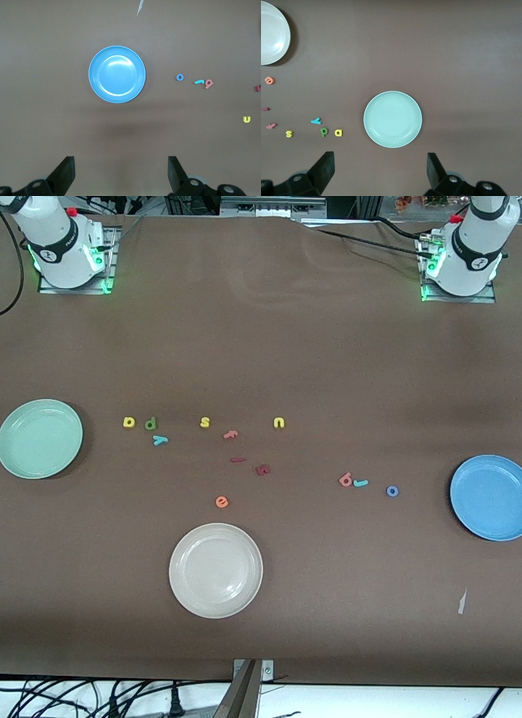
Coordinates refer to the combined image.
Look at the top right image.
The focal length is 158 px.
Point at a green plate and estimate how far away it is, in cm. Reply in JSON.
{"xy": [393, 119], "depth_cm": 55.7}
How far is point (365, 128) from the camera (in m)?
0.540
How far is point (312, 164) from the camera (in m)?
0.590
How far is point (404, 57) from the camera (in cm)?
53.4
